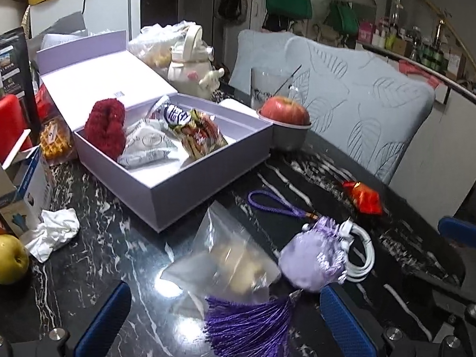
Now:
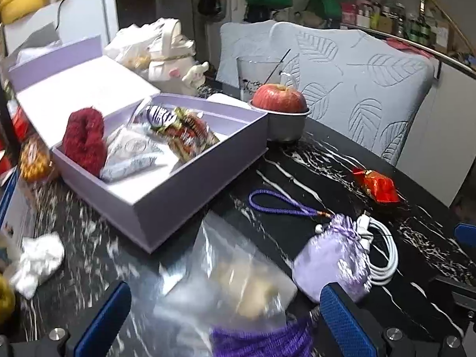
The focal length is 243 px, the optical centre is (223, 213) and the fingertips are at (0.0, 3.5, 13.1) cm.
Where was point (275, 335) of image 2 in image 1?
[259, 307]
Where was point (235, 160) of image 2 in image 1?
[240, 162]
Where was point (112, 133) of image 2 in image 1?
[132, 125]
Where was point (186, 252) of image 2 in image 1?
[189, 236]
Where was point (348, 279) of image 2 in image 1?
[324, 269]
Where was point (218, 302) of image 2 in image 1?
[214, 274]
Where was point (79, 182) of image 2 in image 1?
[96, 165]
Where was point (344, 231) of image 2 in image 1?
[327, 231]
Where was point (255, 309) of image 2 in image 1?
[244, 283]
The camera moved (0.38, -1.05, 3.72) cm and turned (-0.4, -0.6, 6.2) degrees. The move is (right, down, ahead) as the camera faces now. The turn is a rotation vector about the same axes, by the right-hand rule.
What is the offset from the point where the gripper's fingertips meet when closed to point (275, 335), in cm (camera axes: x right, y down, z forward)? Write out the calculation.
Match in image 1: (259, 307)
Lens distortion: too large to triangulate
Estimated depth ≈ 13.9 cm
Right of the camera ≈ 3.3 cm
Down from the camera ≈ 7.8 cm
From the fingertips = (right, down, depth) - fingertips = (3.3, 7.8, 13.9) - (0.0, 3.5, 13.1) = (3.3, 4.3, 0.8) cm
Between the fingers? no
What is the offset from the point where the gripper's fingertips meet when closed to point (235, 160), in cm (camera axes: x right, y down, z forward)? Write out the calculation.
Match in image 1: (240, 162)
Lens distortion: small
Corrected for the turn = (240, 162) rotated by (0.4, 0.6, -6.2) degrees = (237, 159)
Shift in x = 237 - 235 = 2 px, too small to triangulate
Estimated depth ≈ 27.8 cm
Right of the camera ≈ 1.5 cm
Down from the camera ≈ -6.2 cm
From the fingertips = (right, down, depth) - fingertips = (1.5, -6.2, 27.8) - (0.0, 3.5, 13.1) = (1.5, -9.7, 14.7) cm
Between the fingers? no
